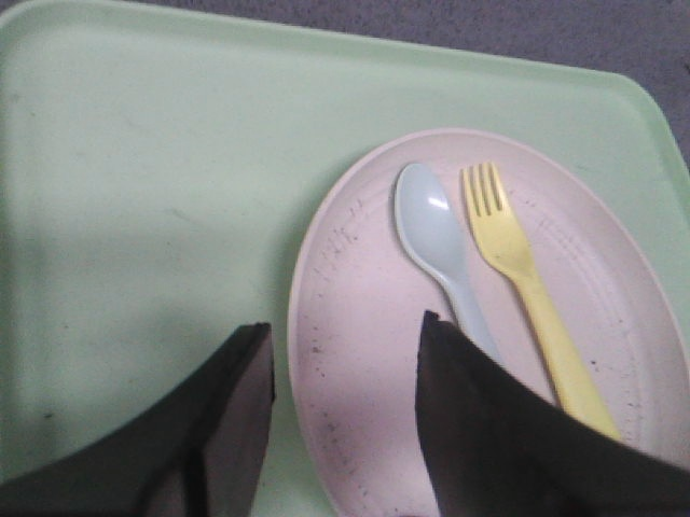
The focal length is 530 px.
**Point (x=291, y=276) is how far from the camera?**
20.6 centimetres

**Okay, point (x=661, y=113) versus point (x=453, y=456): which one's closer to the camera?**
Point (x=453, y=456)

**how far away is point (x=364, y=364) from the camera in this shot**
20.1 centimetres

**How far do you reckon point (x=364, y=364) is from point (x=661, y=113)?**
28.1 centimetres

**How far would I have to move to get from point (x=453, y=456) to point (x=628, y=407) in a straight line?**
19.4 centimetres

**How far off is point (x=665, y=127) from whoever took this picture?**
34.8 centimetres

